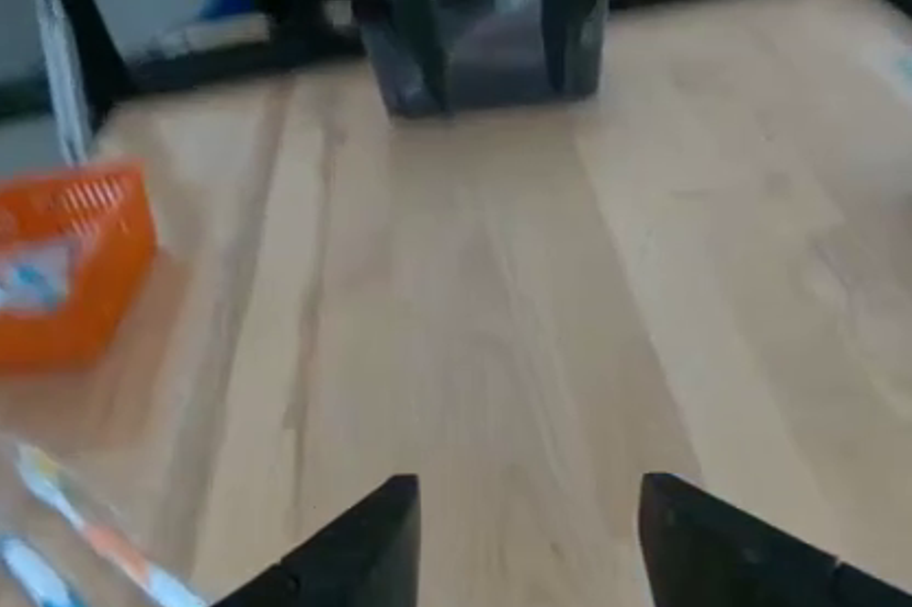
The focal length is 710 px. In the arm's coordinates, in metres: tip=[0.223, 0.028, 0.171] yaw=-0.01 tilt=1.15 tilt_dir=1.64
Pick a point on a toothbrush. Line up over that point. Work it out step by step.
Toothbrush: pixel (44, 476)
Where the gripper would land: below the image
Gap right in the image: about -0.265 m
Gap up in the image: about 0.160 m
Image right, in the arm's axes = (cos(yaw), sin(yaw)) = (cos(-0.01), sin(-0.01)) = (1.000, -0.010)
Image up, in the arm's axes = (-sin(yaw), cos(yaw)) = (0.010, 1.000)
Move = gap right * image right + gap up * image up = -0.265 * (1.000, -0.010) + 0.160 * (0.010, 1.000) = (-0.263, 0.163) m
Goal = tip + move = (0.223, 0.028) + (-0.263, 0.163) = (-0.040, 0.191) m
Length of the move = sqrt((-0.263)^2 + 0.163^2) = 0.309 m
Lined up before moving (within 0.02 m)? 0.309 >= 0.02, so no
